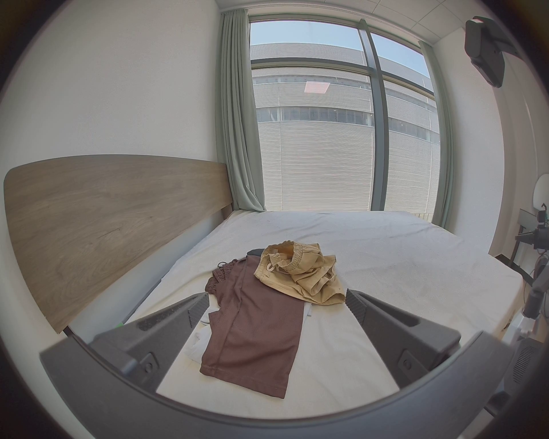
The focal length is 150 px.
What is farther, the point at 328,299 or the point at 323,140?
the point at 323,140

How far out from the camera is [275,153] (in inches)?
55.71

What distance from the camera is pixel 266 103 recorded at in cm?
127.0

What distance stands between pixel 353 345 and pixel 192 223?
89.2cm

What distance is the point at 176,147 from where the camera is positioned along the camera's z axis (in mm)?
692

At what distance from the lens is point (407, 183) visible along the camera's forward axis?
4.422 feet

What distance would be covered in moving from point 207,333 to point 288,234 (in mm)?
691

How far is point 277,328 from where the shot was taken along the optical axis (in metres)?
0.303

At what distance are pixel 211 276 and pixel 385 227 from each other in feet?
3.775

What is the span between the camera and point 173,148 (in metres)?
0.666

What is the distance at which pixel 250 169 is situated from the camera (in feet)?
4.362

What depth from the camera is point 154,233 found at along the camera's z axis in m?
0.503

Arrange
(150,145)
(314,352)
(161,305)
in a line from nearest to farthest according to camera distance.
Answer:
(314,352)
(161,305)
(150,145)

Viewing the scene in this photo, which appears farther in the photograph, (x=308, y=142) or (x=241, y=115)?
(x=308, y=142)

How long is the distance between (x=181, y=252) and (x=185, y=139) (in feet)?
2.222

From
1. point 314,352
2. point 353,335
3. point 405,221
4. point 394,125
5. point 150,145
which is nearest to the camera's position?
point 314,352

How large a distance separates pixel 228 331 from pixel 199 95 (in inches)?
55.35

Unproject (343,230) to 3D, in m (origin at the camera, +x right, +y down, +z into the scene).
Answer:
(0.465, 0.072, 0.935)

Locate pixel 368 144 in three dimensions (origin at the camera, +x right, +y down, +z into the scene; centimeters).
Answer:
(104.5, -83.0, 136.2)

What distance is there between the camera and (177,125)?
26.64 inches

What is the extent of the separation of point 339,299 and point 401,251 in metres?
0.536

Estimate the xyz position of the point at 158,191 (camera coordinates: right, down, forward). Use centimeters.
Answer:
(-50.2, -12.4, 53.6)

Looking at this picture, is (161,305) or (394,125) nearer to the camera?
(161,305)
